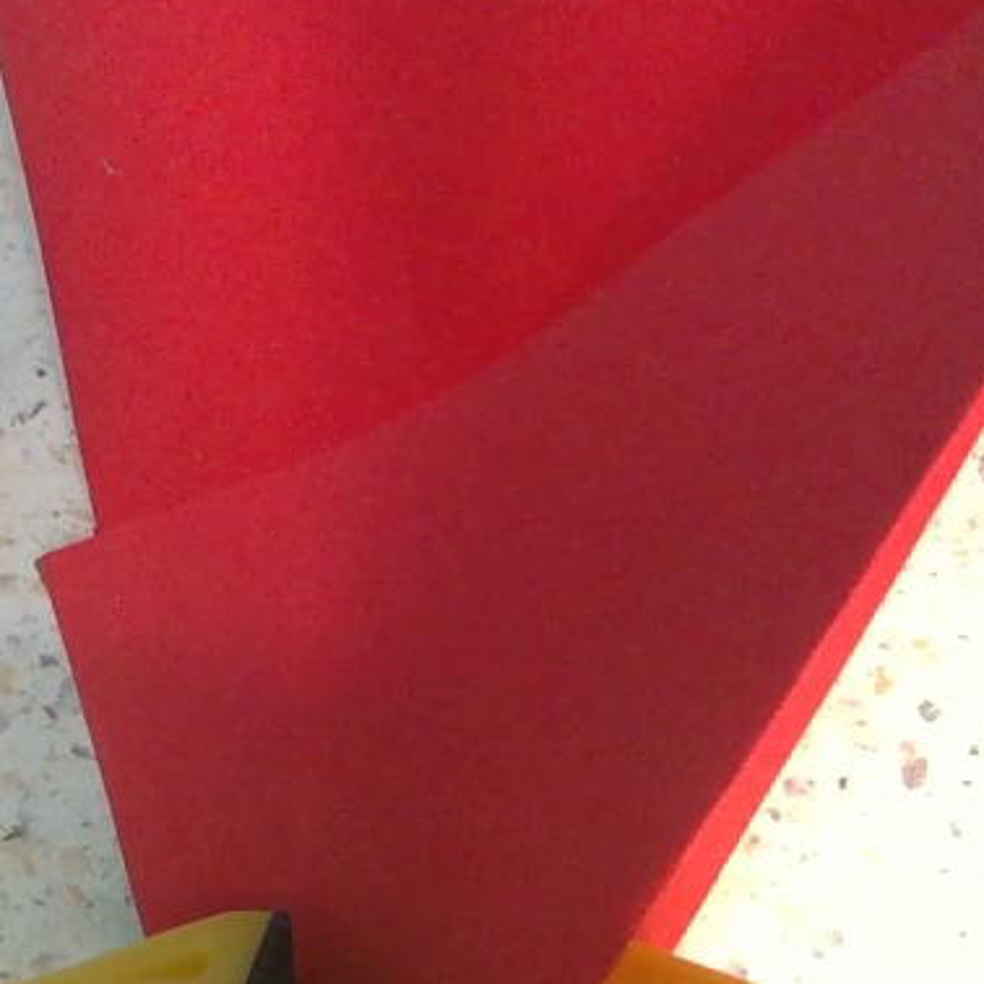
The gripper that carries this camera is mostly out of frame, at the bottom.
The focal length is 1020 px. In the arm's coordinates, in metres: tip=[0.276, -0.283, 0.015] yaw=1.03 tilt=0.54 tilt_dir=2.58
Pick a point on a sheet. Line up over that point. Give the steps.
Sheet: at (532, 488)
Going straight down, the gripper lands at: (388, 964)
Offset right in the image ≈ 0.012 m
Offset up in the image ≈ 0.042 m
Image right, in the arm's axes = (cos(yaw), sin(yaw)) = (cos(1.03), sin(1.03)) = (0.515, 0.857)
Image up, in the arm's axes = (-sin(yaw), cos(yaw)) = (-0.857, 0.515)
Move = offset right × image right + offset up × image up = 0.012 × (0.515, 0.857) + 0.042 × (-0.857, 0.515) = (-0.030, 0.032) m
Goal = tip + move = (0.276, -0.283) + (-0.030, 0.032) = (0.246, -0.251) m
Distance to move = √((-0.030)² + 0.032²) = 0.044 m
Already lined up (within 0.02 m)? 0.044 ≥ 0.02, so no
